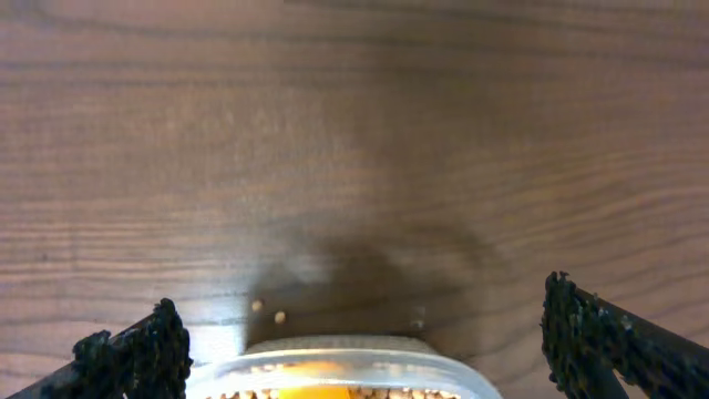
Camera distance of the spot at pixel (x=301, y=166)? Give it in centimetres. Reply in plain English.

The depth of the spot at pixel (x=301, y=166) is 22.0 centimetres.

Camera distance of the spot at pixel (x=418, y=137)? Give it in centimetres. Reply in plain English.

The estimated depth of the spot at pixel (x=418, y=137) from the camera is 21.9 centimetres.

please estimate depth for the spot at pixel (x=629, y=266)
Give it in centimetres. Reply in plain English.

The range from the camera to the spot at pixel (x=629, y=266) is 22.2 centimetres.

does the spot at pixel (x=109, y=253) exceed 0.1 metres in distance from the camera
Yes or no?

Yes

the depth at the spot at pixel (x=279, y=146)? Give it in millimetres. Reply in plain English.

The spot at pixel (x=279, y=146) has a depth from the camera of 220 millimetres.

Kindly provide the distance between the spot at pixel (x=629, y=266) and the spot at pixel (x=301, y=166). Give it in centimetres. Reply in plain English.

A string stretched from the spot at pixel (x=629, y=266) to the spot at pixel (x=301, y=166) would measure 21.3 centimetres.

